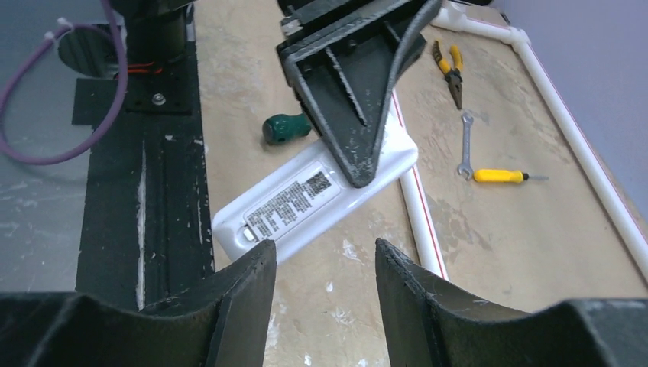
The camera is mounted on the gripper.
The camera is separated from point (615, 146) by 614mm.
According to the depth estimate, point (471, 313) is 65mm from the camera.
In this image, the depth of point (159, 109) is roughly 371mm.
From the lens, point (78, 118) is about 341mm away.
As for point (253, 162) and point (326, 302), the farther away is point (253, 162).
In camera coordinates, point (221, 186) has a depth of 353mm.
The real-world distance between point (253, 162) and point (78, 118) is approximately 183mm.
